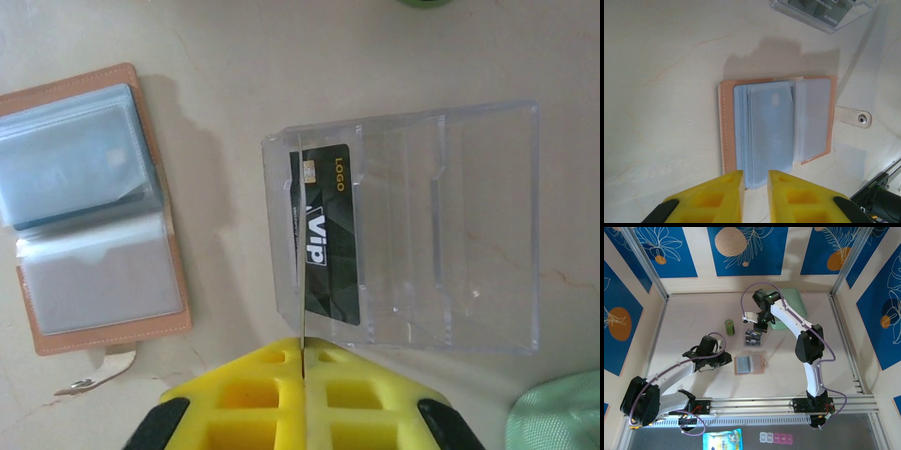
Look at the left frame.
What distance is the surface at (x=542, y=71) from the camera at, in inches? 7.6 inches, roughly.
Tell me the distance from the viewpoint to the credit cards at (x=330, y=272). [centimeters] Depth: 18.3 centimeters.
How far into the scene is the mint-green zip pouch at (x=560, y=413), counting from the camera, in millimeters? That's 192 millimeters.
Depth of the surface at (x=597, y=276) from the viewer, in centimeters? Its depth is about 20.4 centimeters.
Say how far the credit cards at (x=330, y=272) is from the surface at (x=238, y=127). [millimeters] 97 millimeters or so.
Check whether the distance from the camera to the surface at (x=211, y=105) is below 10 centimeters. No.
